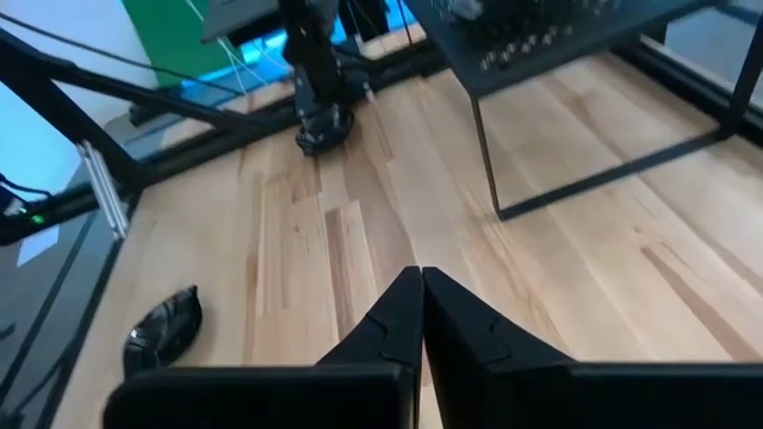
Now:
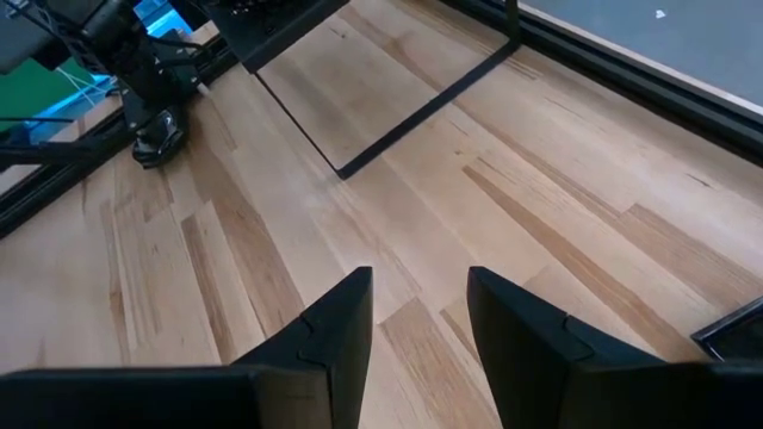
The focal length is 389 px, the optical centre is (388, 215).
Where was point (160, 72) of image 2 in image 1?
[338, 71]
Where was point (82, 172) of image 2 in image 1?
[244, 141]
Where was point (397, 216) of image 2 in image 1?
[556, 275]
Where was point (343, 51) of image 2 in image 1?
[519, 95]
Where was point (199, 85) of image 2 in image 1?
[368, 91]
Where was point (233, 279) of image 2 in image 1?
[367, 283]
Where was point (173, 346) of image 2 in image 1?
[297, 327]
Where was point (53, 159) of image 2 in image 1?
[226, 124]
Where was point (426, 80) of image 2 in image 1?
[609, 145]
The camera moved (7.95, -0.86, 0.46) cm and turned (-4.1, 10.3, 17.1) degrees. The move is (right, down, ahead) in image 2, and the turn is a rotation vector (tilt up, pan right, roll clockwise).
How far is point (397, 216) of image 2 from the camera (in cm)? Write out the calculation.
In image 1: (556, 275)
Lens distortion: small
Without the rotation = (556, 275) rotated by (4.1, -10.3, -17.1) degrees = (484, 206)
Shift in x = 484 - 397 = 87 px
Pixels from centre = 484 - 388 = 96 px
Depth = (focal length * move right - pixels from centre * move ahead) / shift = (389 * 7.95 - 96 * 0.46) / 87 = (3092.55 - 44.16) / 87 = 3048.39 / 87 = 35.0 cm
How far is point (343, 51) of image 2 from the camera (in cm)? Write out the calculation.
In image 1: (519, 95)
Lens distortion: small
Without the rotation = (519, 95) rotated by (4.1, -10.3, -17.1) degrees = (404, 46)
Shift in x = 404 - 343 = 61 px
Pixels from centre = 404 - 388 = 16 px
Depth = (focal length * move right - pixels from centre * move ahead) / shift = (389 * 7.95 - 16 * 0.46) / 61 = (3092.55 - 7.36) / 61 = 3085.19 / 61 = 50.6 cm
